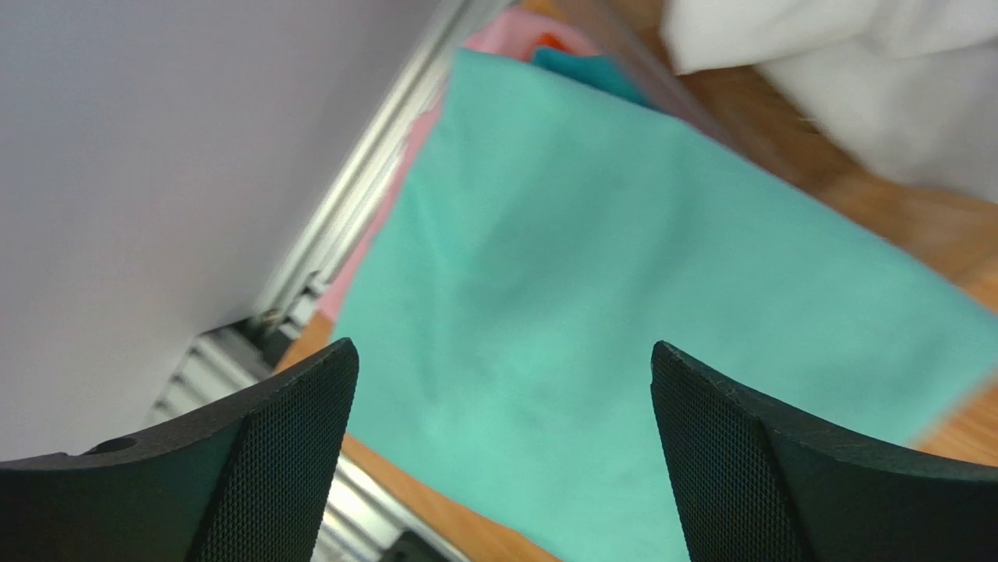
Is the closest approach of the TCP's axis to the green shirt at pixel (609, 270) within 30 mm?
No
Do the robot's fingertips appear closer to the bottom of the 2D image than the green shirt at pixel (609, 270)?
Yes
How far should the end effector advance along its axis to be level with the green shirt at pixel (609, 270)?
6.6 cm
